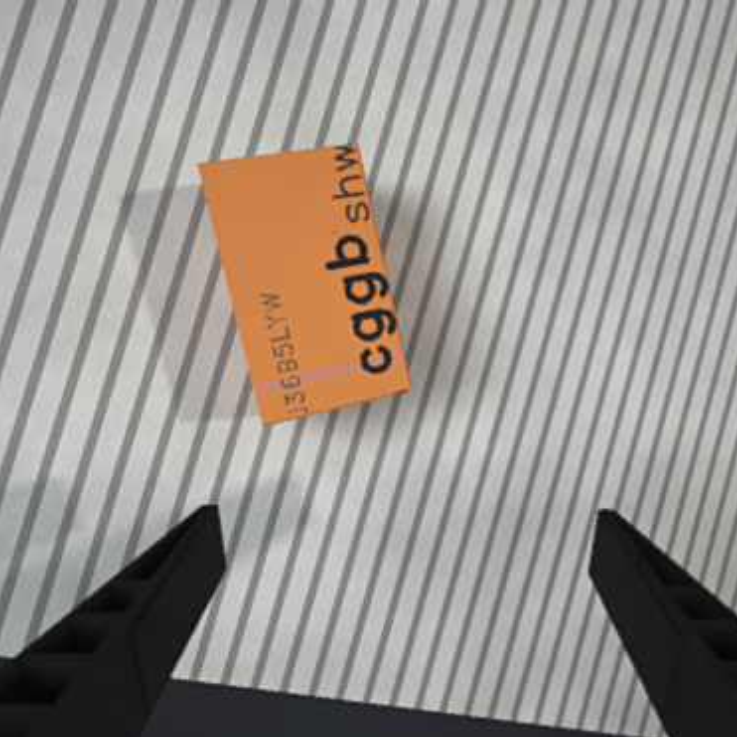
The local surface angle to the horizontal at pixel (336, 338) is 0 degrees.
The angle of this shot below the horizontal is 82 degrees.
